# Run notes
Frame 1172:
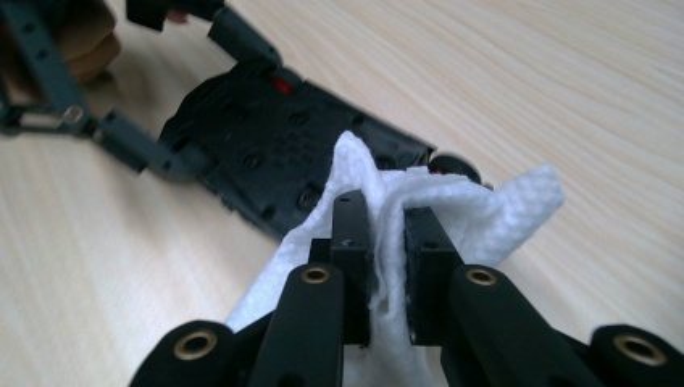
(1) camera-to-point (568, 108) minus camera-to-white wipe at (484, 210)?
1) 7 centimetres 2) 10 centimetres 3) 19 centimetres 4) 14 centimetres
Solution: 2)
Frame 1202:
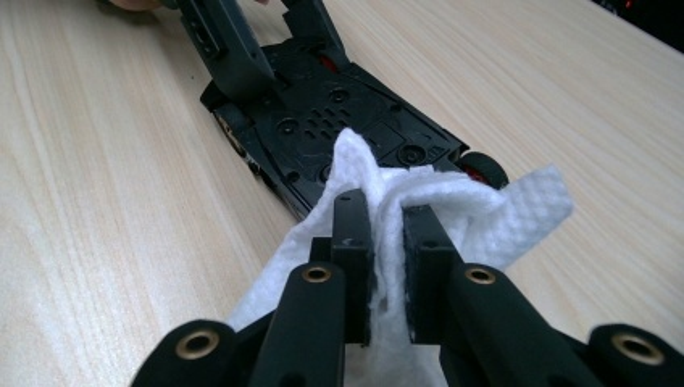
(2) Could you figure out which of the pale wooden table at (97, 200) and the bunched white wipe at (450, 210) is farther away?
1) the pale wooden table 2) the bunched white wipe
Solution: 1)
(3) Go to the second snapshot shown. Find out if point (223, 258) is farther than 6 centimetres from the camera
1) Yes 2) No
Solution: 1)
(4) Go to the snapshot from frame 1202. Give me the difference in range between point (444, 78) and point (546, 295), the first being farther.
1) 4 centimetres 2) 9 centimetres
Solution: 2)
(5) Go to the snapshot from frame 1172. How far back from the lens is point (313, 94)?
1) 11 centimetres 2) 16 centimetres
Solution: 2)
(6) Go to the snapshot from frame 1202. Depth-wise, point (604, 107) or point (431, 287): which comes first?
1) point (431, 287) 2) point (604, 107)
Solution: 1)
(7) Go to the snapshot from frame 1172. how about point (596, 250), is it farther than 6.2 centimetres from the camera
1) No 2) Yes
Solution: 2)
